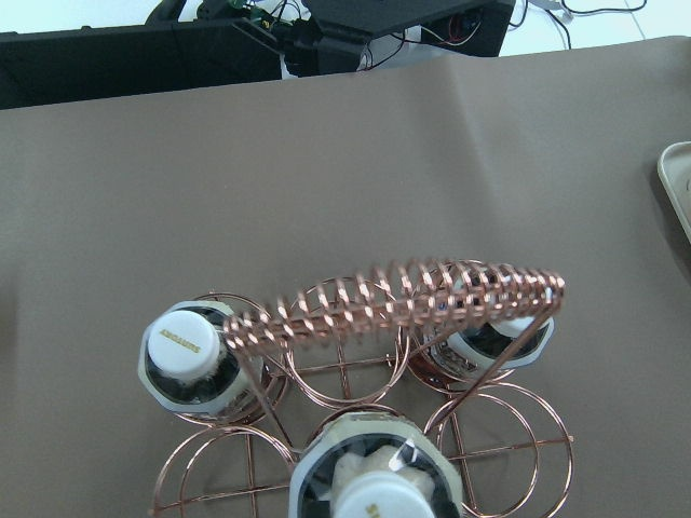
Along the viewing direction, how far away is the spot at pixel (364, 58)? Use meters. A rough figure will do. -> 0.65 meters
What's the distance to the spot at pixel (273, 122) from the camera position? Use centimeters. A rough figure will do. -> 54 centimeters
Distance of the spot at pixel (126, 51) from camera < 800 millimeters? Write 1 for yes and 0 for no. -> 1
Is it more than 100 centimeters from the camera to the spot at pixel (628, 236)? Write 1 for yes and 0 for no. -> 0
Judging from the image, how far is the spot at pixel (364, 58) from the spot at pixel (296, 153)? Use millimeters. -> 207 millimeters
